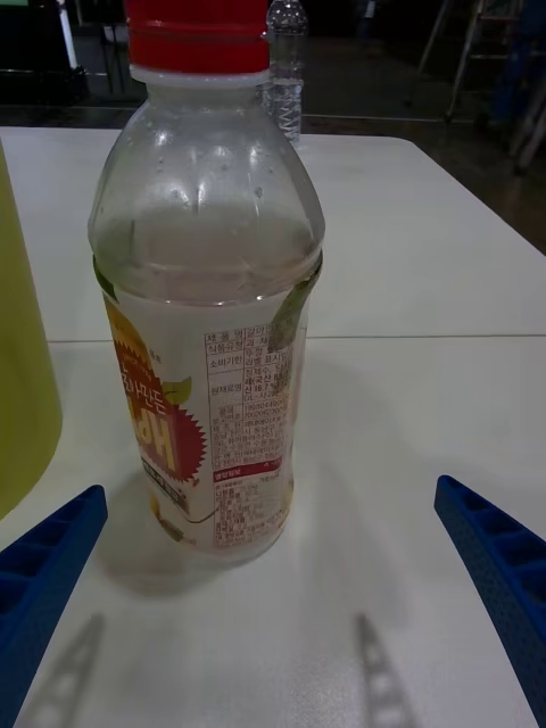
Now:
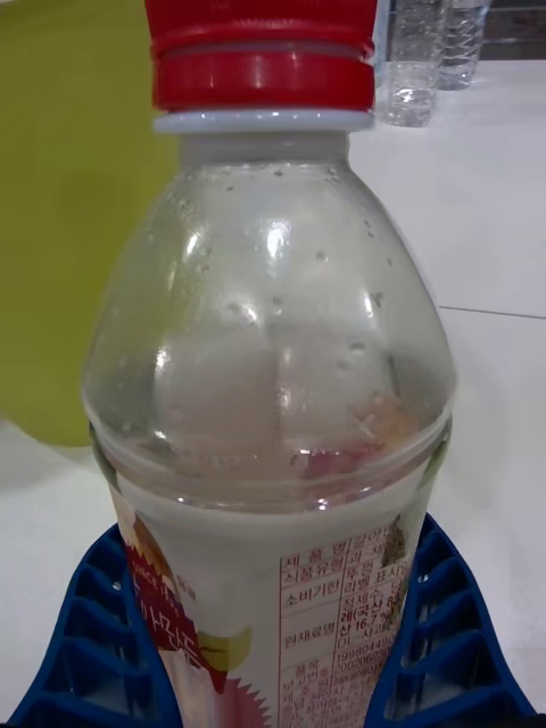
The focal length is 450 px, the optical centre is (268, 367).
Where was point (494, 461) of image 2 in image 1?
[416, 482]
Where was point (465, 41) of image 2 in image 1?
[285, 114]
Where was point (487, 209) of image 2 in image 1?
[339, 247]
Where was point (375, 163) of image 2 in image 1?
hidden
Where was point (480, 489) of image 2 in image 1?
[413, 516]
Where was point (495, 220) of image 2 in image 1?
[349, 256]
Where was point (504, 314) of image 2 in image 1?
[381, 337]
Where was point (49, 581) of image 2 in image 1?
out of view
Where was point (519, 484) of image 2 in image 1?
hidden
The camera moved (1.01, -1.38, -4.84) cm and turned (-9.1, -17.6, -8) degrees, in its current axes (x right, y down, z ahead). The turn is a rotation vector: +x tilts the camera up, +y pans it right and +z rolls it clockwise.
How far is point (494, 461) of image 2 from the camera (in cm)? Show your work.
Match in image 1: (416, 482)
Lens distortion: small
Without the rotation = (416, 482) rotated by (9.1, 17.6, 8) degrees = (567, 452)
Shift in x = 567 - 494 = 73 px
Pixels from centre = 567 - 268 = 299 px
Depth = (focal length * move right - pixels from centre * move ahead) / shift = (450 * 1.01 - 299 * (-4.84)) / 73 = (454.5 - (-1447.16)) / 73 = 1901.66 / 73 = 26.1 cm
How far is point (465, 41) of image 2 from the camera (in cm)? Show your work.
Match in image 1: (285, 114)
Lens distortion: too large to triangulate
Depth by eye ≈ 60.4 cm
